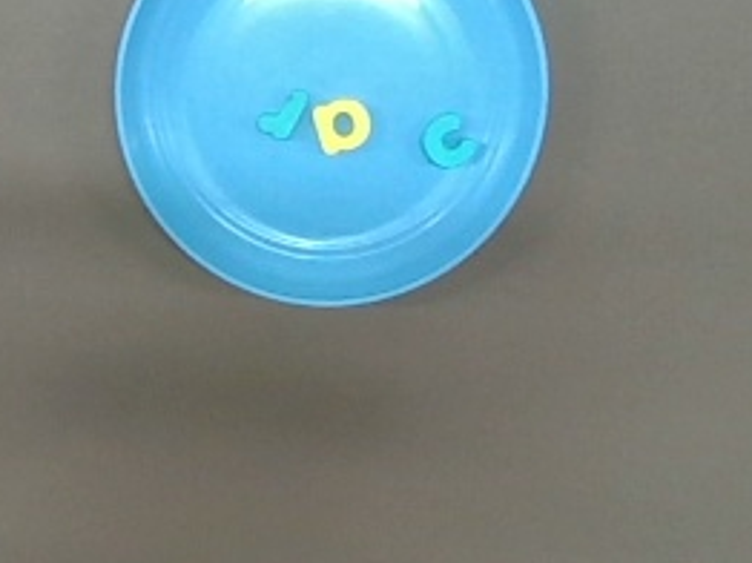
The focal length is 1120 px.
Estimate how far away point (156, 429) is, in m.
0.58
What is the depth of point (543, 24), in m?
0.52
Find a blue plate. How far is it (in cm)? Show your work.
Pixel: (334, 56)
Opposite edges: (116, 91), (546, 91)
Size in the image = 546 − 116 = 430 px
Real size ≈ 19.8 cm
Depth = focal length × real size ÷ size in the image = 1120 × 19.8 ÷ 430 = 51.6 cm
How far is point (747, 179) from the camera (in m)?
0.53
